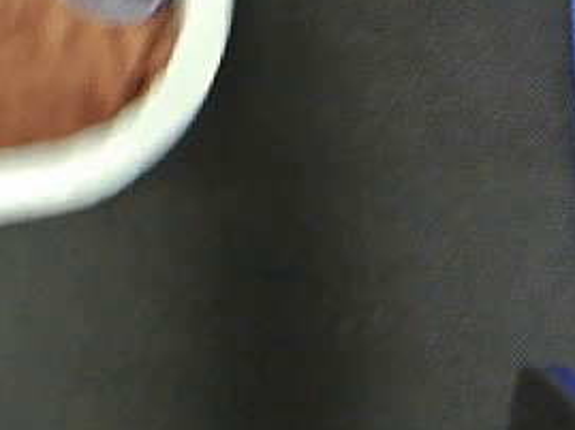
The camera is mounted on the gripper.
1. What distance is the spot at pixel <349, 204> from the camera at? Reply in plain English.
I'd estimate 16.7 in.
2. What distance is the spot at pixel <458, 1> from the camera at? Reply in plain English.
I'd estimate 17.2 in.
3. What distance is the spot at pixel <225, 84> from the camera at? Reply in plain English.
I'd estimate 16.7 in.
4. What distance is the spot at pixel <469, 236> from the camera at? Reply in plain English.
I'd estimate 16.9 in.
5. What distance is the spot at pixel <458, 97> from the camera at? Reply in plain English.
I'd estimate 17.1 in.
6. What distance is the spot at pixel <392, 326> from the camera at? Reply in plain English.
I'd estimate 16.6 in.
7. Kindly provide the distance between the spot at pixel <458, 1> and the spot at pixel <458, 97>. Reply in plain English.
Looks like 1.6 in.
